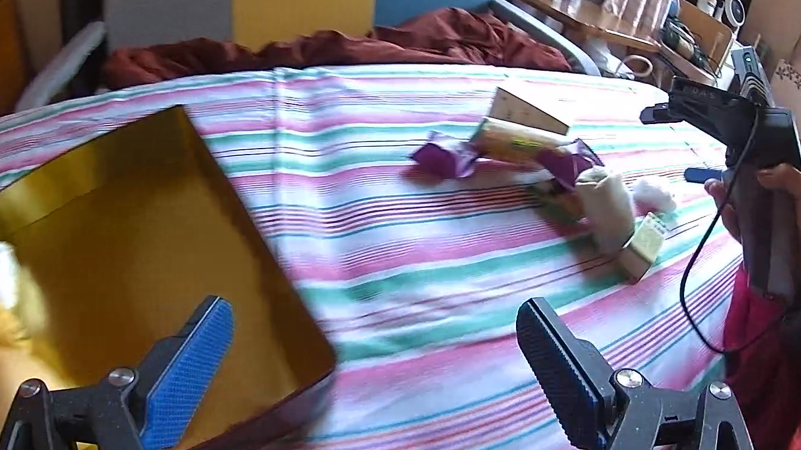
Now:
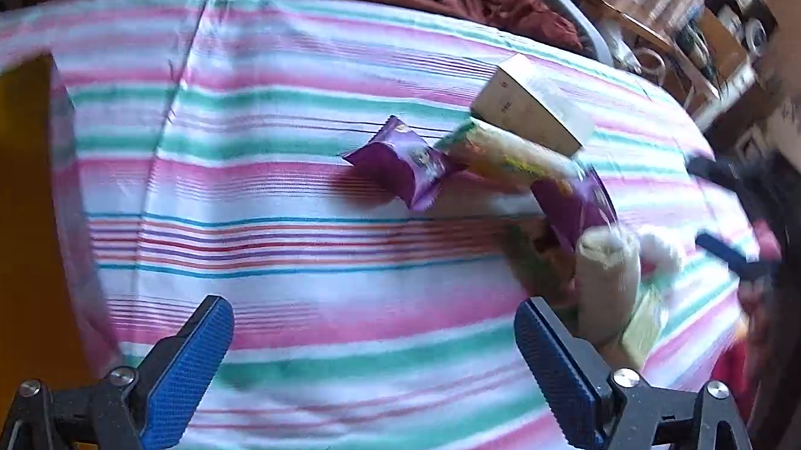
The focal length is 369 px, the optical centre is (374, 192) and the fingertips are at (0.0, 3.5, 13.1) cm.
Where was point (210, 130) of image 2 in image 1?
[311, 155]
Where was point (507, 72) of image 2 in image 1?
[505, 89]
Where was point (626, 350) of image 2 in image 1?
[635, 249]
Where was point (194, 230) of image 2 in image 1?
[316, 212]
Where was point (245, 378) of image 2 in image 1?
[369, 292]
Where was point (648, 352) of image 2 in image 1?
[656, 252]
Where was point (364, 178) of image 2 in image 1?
[423, 170]
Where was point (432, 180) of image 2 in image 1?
[469, 160]
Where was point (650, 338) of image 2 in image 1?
[655, 243]
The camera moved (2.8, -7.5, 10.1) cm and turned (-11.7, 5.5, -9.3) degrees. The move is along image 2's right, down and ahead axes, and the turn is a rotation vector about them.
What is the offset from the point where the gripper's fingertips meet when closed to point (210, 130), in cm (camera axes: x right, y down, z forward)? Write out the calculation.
Match in image 1: (311, 155)
Lens distortion: too large to triangulate
Depth by eye ≈ 22.6 cm
Right of the camera ≈ -10.9 cm
Down from the camera ≈ -4.1 cm
Offset = (right, down, depth) − fingertips = (-10.9, -4.1, 22.6) − (0.0, 3.5, 13.1) = (-10.9, -7.6, 9.5) cm
Would the fingertips close on that exact spot? no
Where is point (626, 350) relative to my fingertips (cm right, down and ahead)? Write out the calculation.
Match in image 1: (635, 249)
Lens distortion: too large to triangulate
Depth by eye ≈ 18.3 cm
Right of the camera ≈ 16.6 cm
Down from the camera ≈ 10.4 cm
Offset = (right, down, depth) − fingertips = (16.6, 10.4, 18.3) − (0.0, 3.5, 13.1) = (16.6, 6.9, 5.2) cm
Would the fingertips close on that exact spot? no
